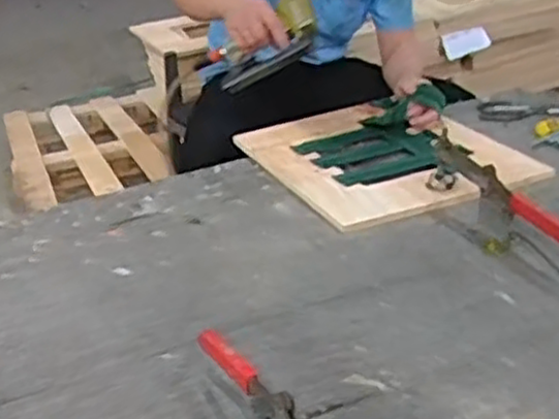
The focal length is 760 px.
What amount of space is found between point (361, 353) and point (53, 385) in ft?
1.204

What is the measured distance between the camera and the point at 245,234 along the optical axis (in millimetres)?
1166

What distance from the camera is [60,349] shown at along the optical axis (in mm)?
933

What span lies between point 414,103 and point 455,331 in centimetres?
60.6

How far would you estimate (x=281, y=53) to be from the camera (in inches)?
52.88

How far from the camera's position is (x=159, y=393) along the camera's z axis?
2.810 ft

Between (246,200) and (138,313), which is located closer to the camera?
(138,313)

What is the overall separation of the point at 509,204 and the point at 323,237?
0.266 m

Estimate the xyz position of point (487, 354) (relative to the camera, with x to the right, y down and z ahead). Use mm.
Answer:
(242, 171, 913)

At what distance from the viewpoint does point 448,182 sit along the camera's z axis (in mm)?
1252

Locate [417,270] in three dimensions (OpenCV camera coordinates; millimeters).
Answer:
(192, 86, 1079)

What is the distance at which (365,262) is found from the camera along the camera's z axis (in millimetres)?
1092

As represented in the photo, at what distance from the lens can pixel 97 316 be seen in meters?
0.992

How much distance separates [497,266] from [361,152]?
0.419m

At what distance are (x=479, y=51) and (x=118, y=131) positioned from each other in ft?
4.105

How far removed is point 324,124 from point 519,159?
15.37 inches

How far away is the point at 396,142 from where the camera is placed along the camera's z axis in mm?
1458

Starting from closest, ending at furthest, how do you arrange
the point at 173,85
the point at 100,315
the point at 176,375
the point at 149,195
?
the point at 176,375 → the point at 100,315 → the point at 149,195 → the point at 173,85

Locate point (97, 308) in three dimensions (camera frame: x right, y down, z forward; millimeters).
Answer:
(-246, 134, 1006)

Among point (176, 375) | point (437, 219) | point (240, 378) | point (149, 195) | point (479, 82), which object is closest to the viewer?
point (240, 378)

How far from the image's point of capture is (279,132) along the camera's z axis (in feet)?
4.901

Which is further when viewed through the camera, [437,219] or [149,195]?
[149,195]

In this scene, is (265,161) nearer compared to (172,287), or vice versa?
(172,287)
